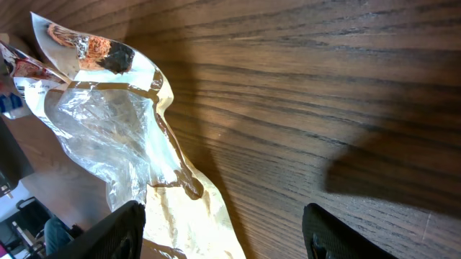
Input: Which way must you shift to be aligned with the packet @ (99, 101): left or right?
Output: Left.
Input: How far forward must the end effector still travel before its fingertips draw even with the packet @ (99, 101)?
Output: 4.0cm along the approach axis.
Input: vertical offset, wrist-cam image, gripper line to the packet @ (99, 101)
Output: Move 3.5cm up.
